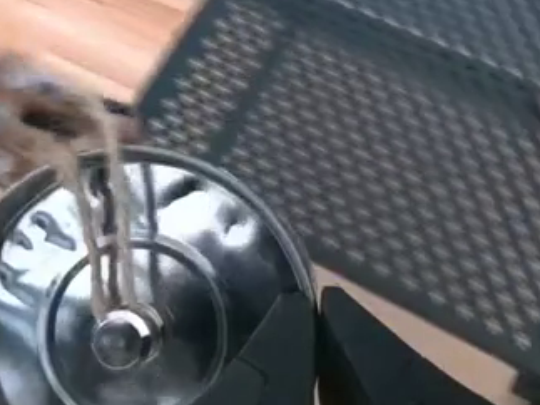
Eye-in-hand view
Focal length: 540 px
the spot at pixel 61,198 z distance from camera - 5 in.
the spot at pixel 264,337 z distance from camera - 3 in.
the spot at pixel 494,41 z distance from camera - 13 in.
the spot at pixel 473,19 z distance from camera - 13 in.
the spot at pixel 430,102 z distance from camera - 13 in.
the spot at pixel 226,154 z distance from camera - 13 in.
